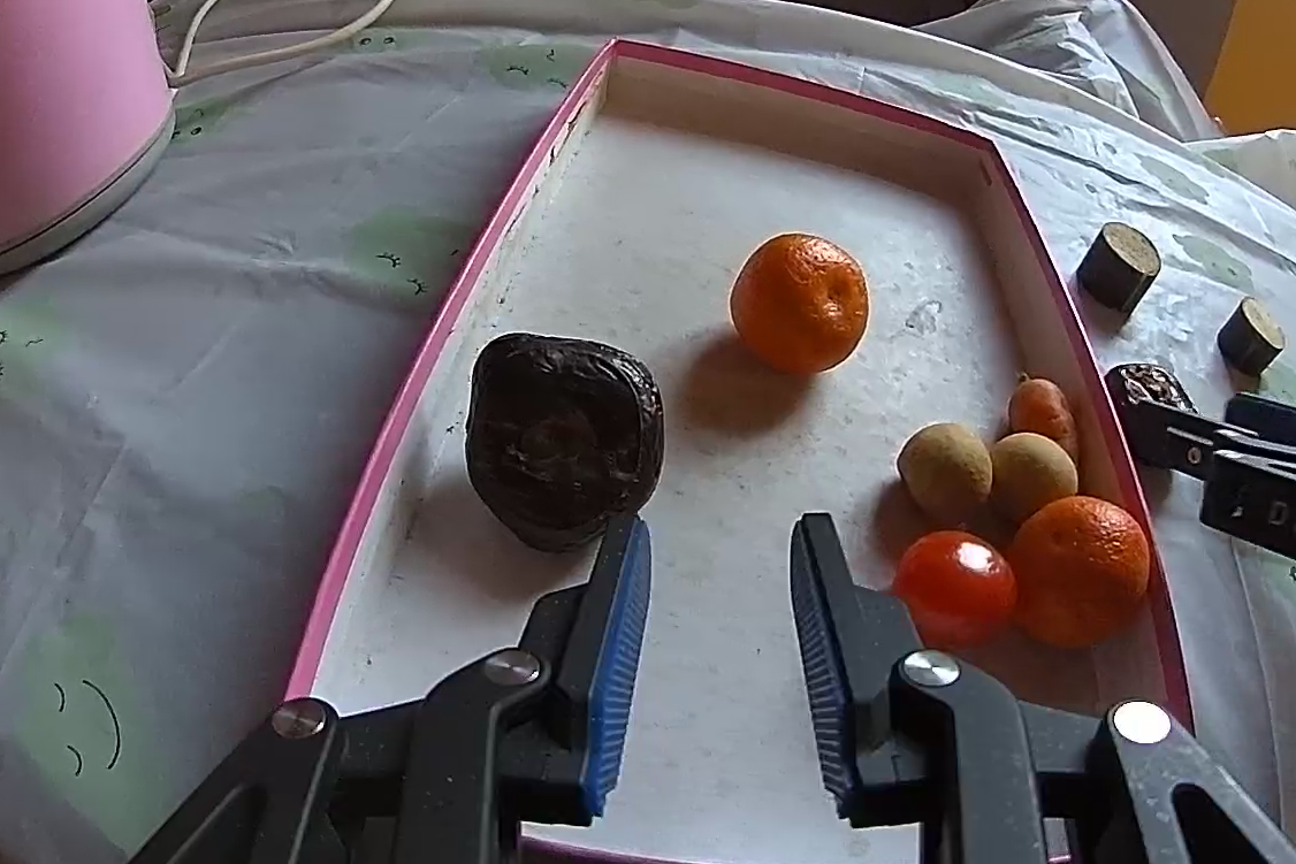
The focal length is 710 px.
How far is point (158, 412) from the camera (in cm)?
15.8
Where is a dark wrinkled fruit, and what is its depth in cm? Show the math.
Location: (564, 427)
Edges: (552, 551), (575, 340)
Apparent size = sqrt((575 - 552)**2 + (551 - 340)**2) = 212 px
Real size ~ 4.7 cm
Depth = focal length * real size / apparent size = 710 * 4.7 / 212 = 15.7 cm
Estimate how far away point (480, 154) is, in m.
0.267
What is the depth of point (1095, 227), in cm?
33.9
